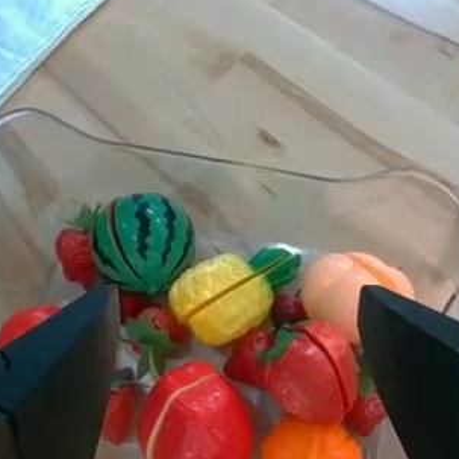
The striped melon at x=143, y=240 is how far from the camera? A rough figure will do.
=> 28 centimeters
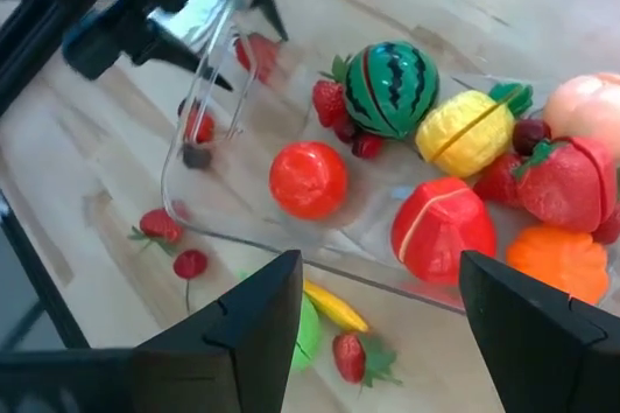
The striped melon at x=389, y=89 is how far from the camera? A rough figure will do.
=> 24 centimeters
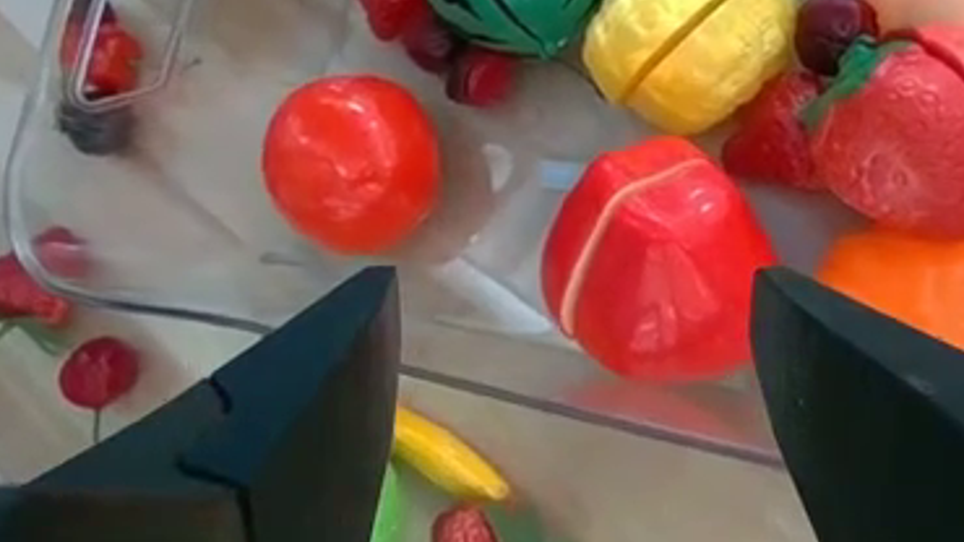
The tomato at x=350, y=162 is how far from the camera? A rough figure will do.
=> 24 centimeters
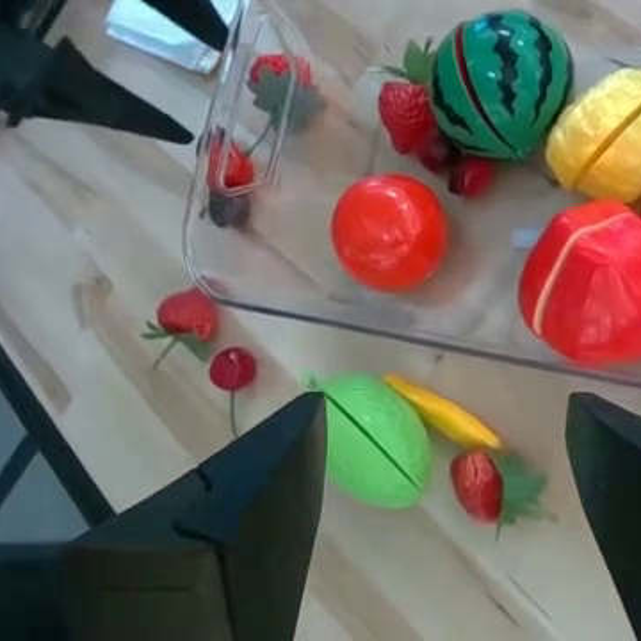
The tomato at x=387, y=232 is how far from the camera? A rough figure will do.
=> 26 centimeters
